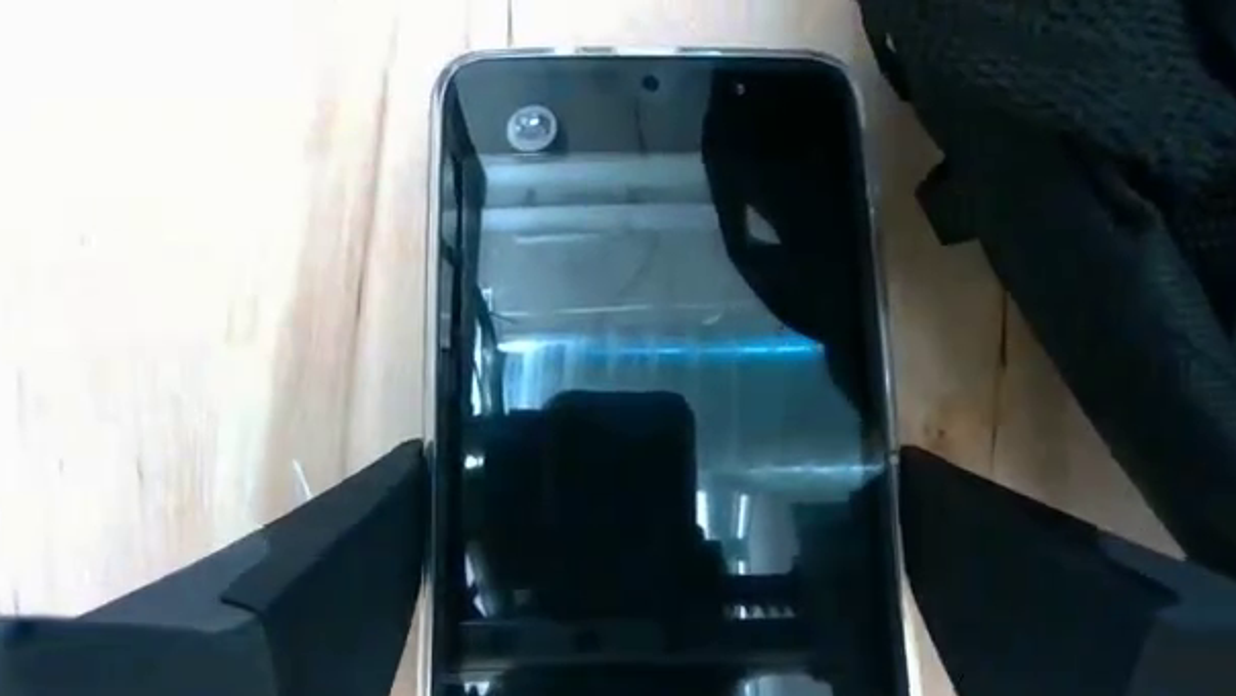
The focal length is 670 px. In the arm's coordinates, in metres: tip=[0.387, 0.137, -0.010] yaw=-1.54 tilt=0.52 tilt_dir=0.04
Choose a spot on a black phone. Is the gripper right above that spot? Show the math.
Black phone: pixel (661, 369)
Going straight down, the gripper lands at: (683, 484)
Offset right in the picture ≈ -0.003 m
Offset up in the picture ≈ 0.018 m
Picture right, in the arm's axes = (cos(yaw), sin(yaw)) = (cos(-1.54), sin(-1.54)) = (0.031, -1.000)
Picture up, in the arm's axes = (-sin(yaw), cos(yaw)) = (1.000, 0.031)
Move = offset right × picture right + offset up × picture up = -0.003 × (0.031, -1.000) + 0.018 × (1.000, 0.031) = (0.018, 0.004) m
Goal = tip + move = (0.387, 0.137) + (0.018, 0.004) = (0.405, 0.141) m
Length of the move = √(0.018² + 0.004²) = 0.018 m
Lined up (within 0.02 m)? 0.018 < 0.02, so yes
